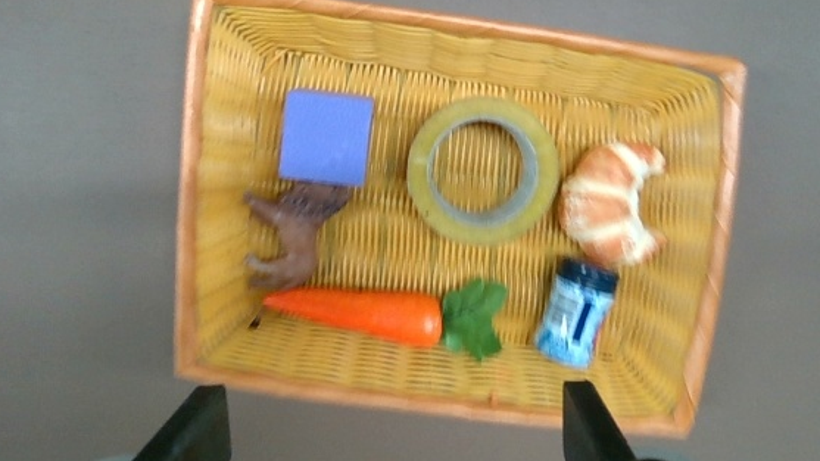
Consider two statements: the tape is to the right of the cube at pixel (327, 137), and the tape is to the left of the cube at pixel (327, 137). Which statement holds, the second claim or the first claim? Answer in JSON.
=> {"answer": "the first claim"}
Suppose the carrot gets carried past the tape to its far side. Would it go right or left across the image? Answer in JSON.
=> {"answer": "right"}
If the photo were flipped upside down, which of the croissant or the carrot would end up nearer the top edge? Answer in JSON.
=> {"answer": "the carrot"}
Suppose the croissant got nudged directly away from the carrot. Would it move to the right or left in the image? Answer in JSON.
=> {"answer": "right"}
If arms enter from the left and right edges of the photo and the nearer arm always does the grasp, should the right arm take the croissant? Answer in JSON.
=> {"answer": "yes"}
Treating the picture as a map oriented with south at the top, which is further south: the carrot or the tape? Answer in JSON.
=> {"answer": "the tape"}
